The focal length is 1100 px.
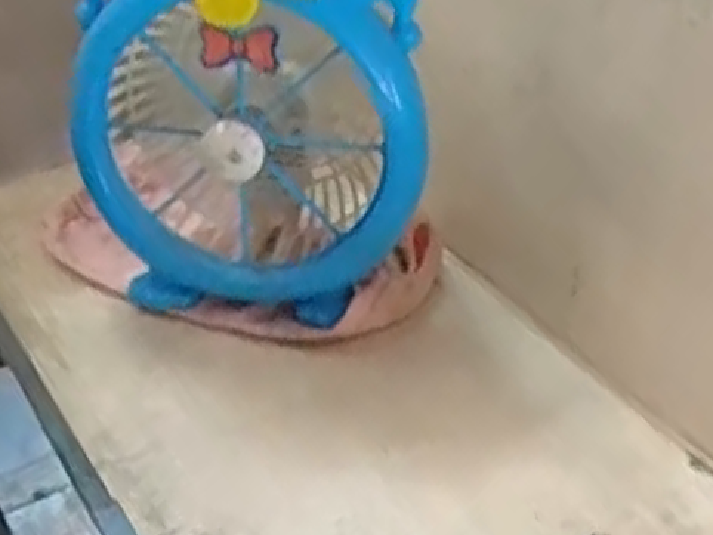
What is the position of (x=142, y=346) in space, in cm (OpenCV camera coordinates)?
(-14.4, 5.3, 73.4)

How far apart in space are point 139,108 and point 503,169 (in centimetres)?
26.2

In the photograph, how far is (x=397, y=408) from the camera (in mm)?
701

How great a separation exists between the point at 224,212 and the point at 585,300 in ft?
0.901

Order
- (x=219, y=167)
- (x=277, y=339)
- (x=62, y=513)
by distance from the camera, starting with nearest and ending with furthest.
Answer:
1. (x=62, y=513)
2. (x=219, y=167)
3. (x=277, y=339)

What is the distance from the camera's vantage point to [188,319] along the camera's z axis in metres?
0.750

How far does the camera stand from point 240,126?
655 mm

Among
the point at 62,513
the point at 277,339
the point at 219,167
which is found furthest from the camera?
the point at 277,339

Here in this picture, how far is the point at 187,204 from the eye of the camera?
79.0 cm

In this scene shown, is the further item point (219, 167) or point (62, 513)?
point (219, 167)

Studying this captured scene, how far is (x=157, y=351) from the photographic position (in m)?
0.727

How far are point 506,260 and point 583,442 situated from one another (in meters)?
0.149

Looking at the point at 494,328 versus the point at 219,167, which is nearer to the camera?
the point at 219,167

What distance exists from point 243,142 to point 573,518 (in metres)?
0.289

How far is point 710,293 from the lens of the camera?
1.992 feet

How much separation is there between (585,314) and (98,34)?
34.8 centimetres

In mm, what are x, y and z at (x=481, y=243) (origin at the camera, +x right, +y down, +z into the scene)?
(87, -17, 770)

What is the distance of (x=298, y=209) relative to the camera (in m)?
0.800

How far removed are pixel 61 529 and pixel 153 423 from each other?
0.285 metres

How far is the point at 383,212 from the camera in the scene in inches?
27.64

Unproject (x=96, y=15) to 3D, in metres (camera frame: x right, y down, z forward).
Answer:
(-0.158, -0.153, 0.655)

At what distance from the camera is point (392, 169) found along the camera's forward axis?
68.6 centimetres

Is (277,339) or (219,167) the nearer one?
(219,167)
